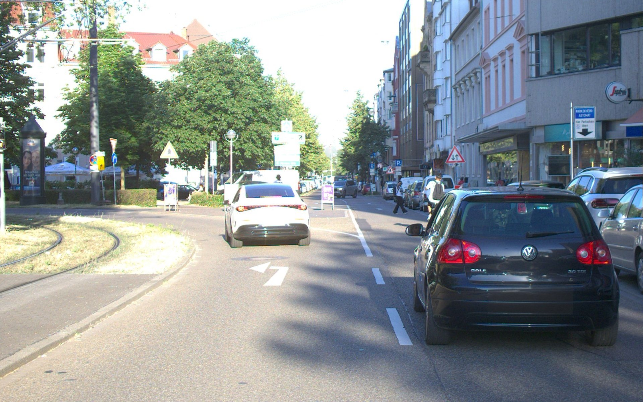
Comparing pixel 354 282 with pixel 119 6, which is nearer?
pixel 354 282

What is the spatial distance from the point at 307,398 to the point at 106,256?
15.3 meters

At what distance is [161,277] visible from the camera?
57.6 ft

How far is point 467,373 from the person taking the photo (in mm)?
9205

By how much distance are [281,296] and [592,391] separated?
7167 millimetres

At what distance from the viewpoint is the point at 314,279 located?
17.5 m

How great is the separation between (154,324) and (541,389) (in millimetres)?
5148

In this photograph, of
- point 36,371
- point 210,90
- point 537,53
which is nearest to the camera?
point 36,371

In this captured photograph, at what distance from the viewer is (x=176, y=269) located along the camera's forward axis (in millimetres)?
19097

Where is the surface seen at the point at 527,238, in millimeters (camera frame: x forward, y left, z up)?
(9585, -1743, -340)

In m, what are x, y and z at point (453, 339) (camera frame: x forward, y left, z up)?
(9.95, -1.17, -1.23)

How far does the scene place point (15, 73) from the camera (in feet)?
233

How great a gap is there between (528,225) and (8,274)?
37.2ft

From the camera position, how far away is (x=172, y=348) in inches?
419

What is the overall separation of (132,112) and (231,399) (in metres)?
68.8

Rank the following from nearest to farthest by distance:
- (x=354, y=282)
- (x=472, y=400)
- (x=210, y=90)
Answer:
(x=472, y=400) < (x=354, y=282) < (x=210, y=90)

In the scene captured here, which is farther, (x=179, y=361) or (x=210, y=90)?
(x=210, y=90)

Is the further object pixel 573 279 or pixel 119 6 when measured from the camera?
pixel 119 6

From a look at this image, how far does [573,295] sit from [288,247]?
54.1 ft

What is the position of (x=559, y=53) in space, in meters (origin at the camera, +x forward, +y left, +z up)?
(49.44, -10.36, 6.16)

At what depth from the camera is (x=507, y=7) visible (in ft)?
204

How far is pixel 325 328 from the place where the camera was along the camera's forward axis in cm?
1190

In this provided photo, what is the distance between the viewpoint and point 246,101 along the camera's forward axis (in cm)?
6844
